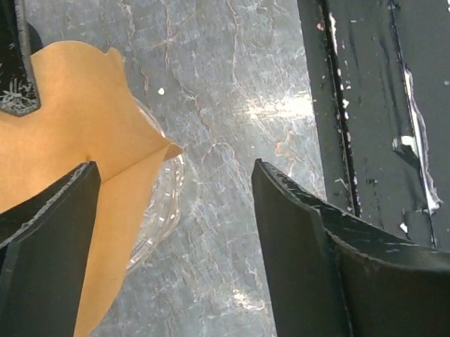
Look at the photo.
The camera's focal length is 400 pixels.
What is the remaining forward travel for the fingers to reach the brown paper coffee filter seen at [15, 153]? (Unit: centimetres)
2.7 centimetres from the fingertips.
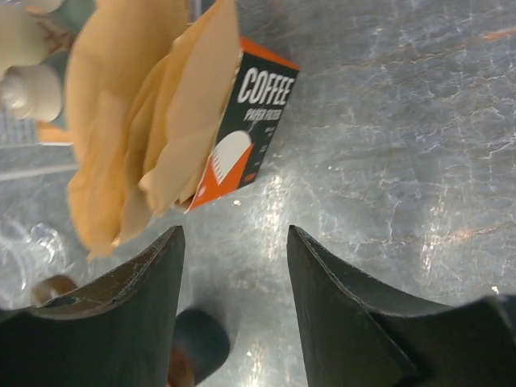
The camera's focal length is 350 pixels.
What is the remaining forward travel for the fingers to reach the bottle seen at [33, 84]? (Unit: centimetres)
16.2 centimetres from the fingertips.
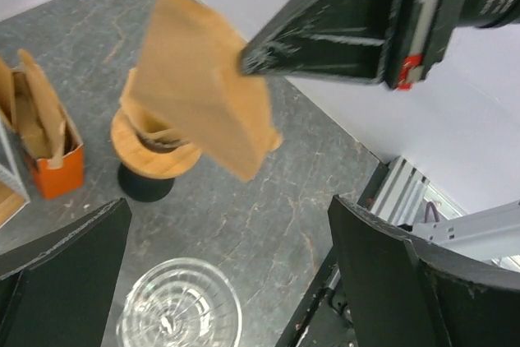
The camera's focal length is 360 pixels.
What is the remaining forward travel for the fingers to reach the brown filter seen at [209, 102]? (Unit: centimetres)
7.5 centimetres from the fingertips.
